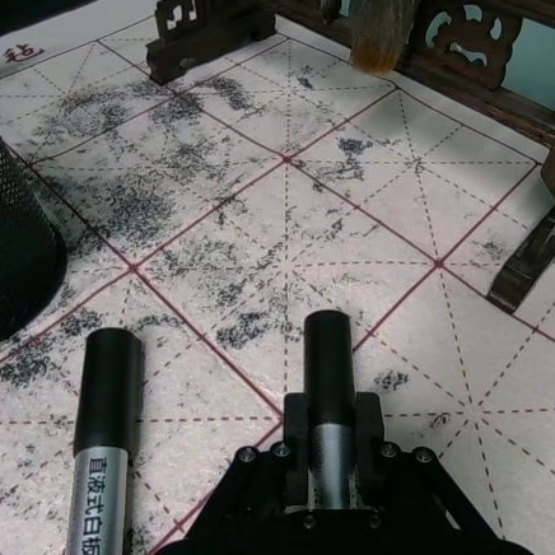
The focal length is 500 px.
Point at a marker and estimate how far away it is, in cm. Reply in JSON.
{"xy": [111, 376], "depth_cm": 18.1}
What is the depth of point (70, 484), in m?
0.173
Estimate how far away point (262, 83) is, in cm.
32.7
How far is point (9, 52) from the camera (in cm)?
35.1
